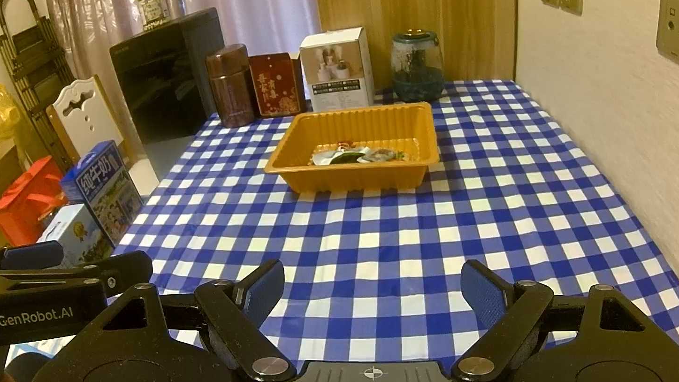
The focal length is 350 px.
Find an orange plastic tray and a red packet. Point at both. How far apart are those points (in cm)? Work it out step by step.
Orange plastic tray: pixel (406, 126), depth ≈ 68.6 cm
Red packet: pixel (275, 75), depth ≈ 79.1 cm
Gap across the image ≈ 32.9 cm
Depth gap = 79.1 - 68.6 = 10.5 cm
Distance = sqrt(gap across the image^2 + depth gap^2) = sqrt(32.9^2 + 10.5^2) = 34.5 cm
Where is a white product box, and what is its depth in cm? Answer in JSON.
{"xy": [335, 60], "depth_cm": 73.3}
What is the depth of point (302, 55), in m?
0.733
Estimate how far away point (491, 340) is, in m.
0.064
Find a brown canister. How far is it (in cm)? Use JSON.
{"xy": [228, 64], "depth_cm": 76.6}
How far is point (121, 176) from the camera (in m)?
0.953
